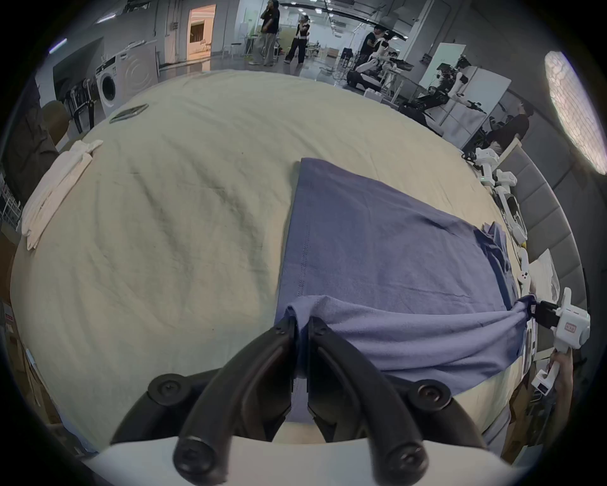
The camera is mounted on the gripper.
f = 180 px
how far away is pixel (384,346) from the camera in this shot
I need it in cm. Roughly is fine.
13 centimetres
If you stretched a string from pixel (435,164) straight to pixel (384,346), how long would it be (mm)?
515 millimetres
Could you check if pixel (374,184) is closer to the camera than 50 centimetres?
yep
